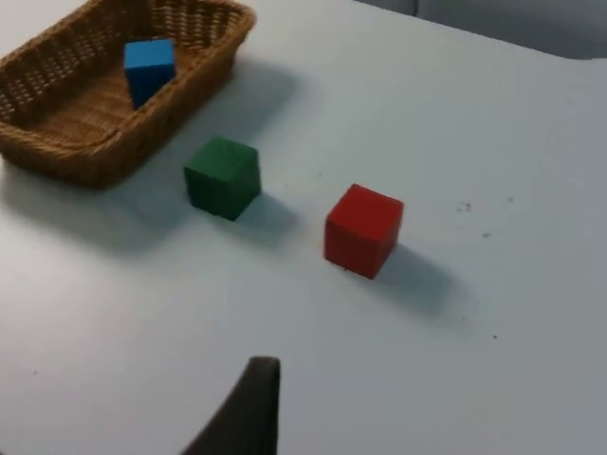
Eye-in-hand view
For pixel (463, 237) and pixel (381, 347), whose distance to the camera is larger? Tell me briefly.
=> That's pixel (463, 237).
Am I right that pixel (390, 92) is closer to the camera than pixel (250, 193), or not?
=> no
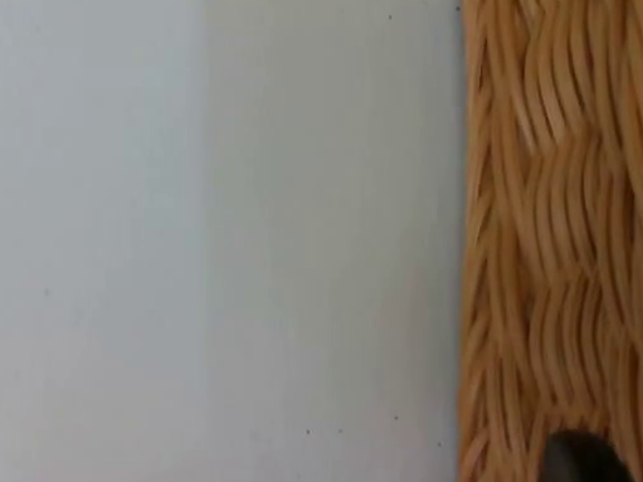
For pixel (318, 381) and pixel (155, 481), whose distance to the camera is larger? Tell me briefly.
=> That's pixel (318, 381).
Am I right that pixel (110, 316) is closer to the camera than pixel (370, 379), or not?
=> yes
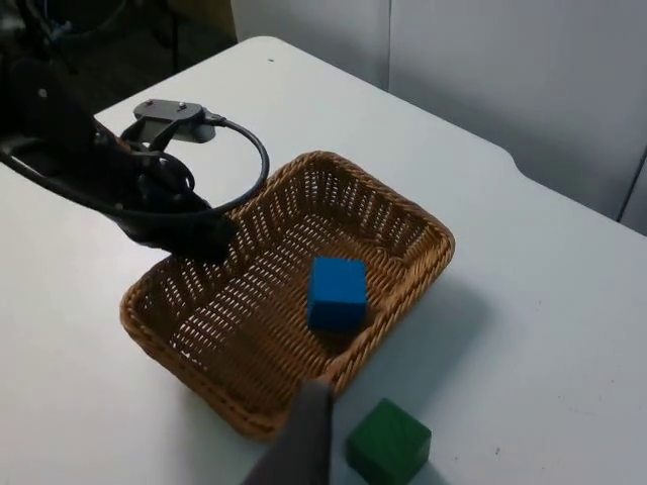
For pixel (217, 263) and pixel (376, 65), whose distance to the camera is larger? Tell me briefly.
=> That's pixel (376, 65).
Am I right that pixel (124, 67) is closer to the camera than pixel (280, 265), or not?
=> no
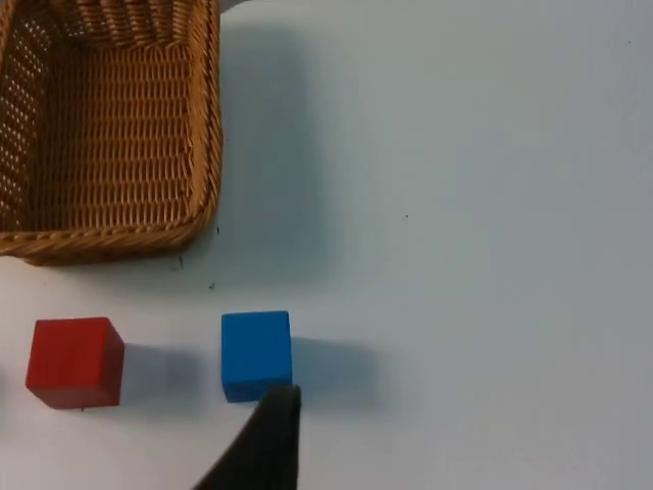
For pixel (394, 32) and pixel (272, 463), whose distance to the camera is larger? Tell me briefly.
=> That's pixel (394, 32).
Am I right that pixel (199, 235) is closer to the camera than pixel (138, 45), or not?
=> yes
